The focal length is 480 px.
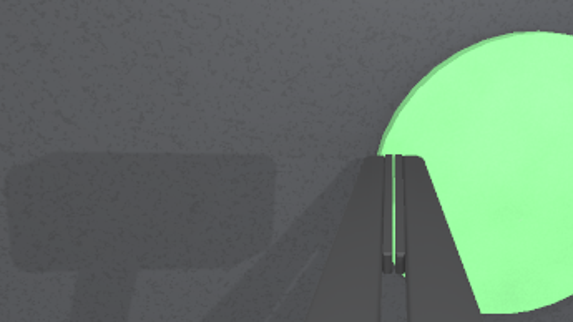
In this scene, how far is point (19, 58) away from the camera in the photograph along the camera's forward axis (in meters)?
0.125

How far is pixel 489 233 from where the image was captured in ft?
0.445

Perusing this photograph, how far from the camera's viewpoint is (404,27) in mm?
118

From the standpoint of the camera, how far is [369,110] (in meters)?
0.126

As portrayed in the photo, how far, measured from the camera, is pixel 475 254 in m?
0.138

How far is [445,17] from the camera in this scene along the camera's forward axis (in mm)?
116

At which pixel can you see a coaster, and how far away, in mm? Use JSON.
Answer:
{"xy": [533, 161], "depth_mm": 126}

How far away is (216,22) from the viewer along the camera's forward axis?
4.70 inches

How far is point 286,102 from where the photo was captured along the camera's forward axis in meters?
0.126

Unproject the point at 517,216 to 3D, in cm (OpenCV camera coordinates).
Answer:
(6.8, 1.7, 13.3)
